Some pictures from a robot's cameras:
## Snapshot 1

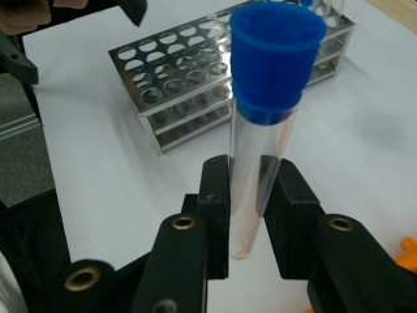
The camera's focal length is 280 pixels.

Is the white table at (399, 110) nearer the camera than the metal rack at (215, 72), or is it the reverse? The metal rack is closest.
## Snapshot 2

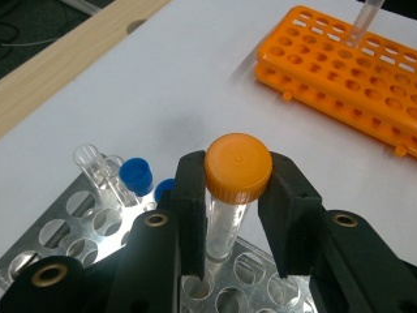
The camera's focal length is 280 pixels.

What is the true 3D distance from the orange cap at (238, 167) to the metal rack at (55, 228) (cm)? Just about 14.7 cm.
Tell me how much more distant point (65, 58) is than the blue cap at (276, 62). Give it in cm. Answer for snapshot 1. By about 38.3 cm.
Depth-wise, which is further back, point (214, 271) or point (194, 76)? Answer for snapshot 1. The farther one is point (194, 76).
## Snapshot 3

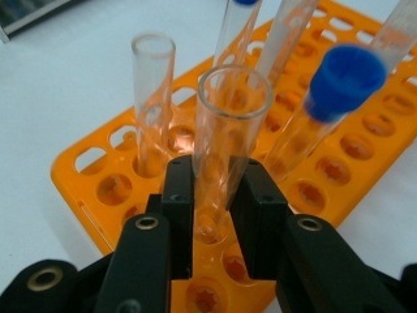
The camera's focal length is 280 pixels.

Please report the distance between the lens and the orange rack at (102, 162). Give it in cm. The camera is 14.8 cm from the orange rack at (102, 162).
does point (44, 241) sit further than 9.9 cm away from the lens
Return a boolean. true
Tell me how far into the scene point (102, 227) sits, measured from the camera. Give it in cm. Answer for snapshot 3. It's about 12.7 cm away.
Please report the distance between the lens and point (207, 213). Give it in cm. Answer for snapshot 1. Maybe 7.3 cm.
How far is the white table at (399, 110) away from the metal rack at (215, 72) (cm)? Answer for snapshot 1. About 21.8 cm apart.
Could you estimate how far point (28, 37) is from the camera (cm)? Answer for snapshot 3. 27.1 cm from the camera.
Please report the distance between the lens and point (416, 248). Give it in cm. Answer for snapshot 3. 18.1 cm from the camera.
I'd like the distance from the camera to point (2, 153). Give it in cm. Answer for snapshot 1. I'd say 123.3 cm.
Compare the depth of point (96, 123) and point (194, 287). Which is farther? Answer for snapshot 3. That's point (96, 123).
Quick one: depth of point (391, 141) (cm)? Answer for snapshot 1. Roughly 29.6 cm from the viewpoint.
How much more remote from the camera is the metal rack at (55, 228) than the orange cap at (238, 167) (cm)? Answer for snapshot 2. About 9.0 cm further away.
